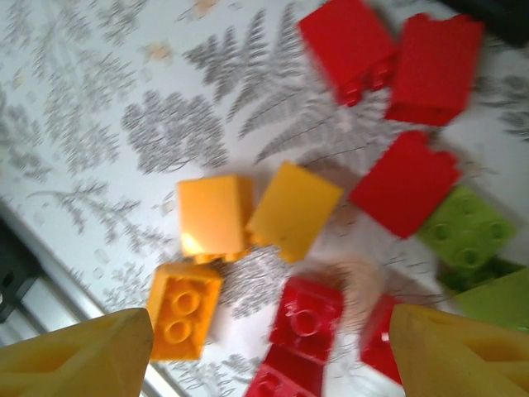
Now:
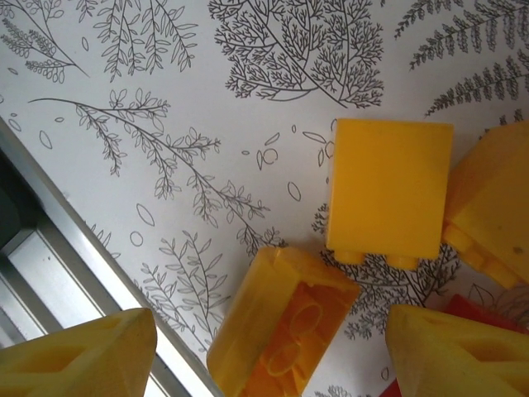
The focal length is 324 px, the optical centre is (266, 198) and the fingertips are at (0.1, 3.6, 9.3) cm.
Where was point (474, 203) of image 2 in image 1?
[255, 216]
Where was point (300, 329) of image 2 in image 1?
[184, 309]
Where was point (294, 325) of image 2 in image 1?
[177, 306]
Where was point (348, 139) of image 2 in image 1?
[183, 193]
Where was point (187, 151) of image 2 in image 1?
[121, 211]
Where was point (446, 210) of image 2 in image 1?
[245, 223]
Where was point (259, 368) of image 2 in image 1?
[161, 337]
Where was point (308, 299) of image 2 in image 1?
[182, 289]
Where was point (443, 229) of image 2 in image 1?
[247, 235]
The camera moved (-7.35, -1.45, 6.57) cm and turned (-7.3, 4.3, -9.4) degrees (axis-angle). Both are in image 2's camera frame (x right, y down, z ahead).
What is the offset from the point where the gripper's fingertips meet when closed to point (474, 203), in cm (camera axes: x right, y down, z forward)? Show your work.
In image 1: (255, 216)
Lens distortion: small
With the camera's turn undone = (255, 216) rotated by (7.3, -4.3, 9.4) degrees = (231, 171)
Parallax in x = 231 - 474 = -243 px
Pixels from centre = 231 - 266 = -35 px
Depth = (focal length * move right - pixels from centre * move ahead) / parallax = (324 * (-7.35) - (-35) * 6.57) / (-243) = (-2381.4 - (-229.95)) / (-243) = -2151.45 / (-243) = 8.9 cm
Right of the camera = (x - centre x) * depth / focal length = (474 - 266) * 8.9 / 324 = 5.7 cm
Down from the camera = (y - centre y) * depth / focal length = (203 - 198) * 8.9 / 324 = 0.1 cm
Offset = (right, down, depth) - fingertips = (5.7, 0.1, 8.9) - (0.1, 3.6, 9.3) = (5.6, -3.5, -0.4) cm
Would closing now pinch that exact spot? no
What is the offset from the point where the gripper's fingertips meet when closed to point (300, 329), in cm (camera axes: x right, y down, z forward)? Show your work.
In image 1: (184, 309)
Lens distortion: small
With the camera's turn undone = (184, 309) rotated by (7.3, -4.3, 9.4) degrees = (147, 250)
Parallax in x = 147 - 300 = -153 px
Pixels from centre = 147 - 266 = -119 px
Depth = (focal length * move right - pixels from centre * move ahead) / parallax = (324 * (-7.35) - (-119) * 6.57) / (-153) = (-2381.4 - (-781.83)) / (-153) = -1599.57 / (-153) = 10.5 cm
Right of the camera = (x - centre x) * depth / focal length = (300 - 266) * 10.5 / 324 = 1.1 cm
Down from the camera = (y - centre y) * depth / focal length = (329 - 198) * 10.5 / 324 = 4.2 cm
Offset = (right, down, depth) - fingertips = (1.1, 4.2, 10.5) - (0.1, 3.6, 9.3) = (1.0, 0.6, 1.2) cm
Would closing now pinch that exact spot? maybe
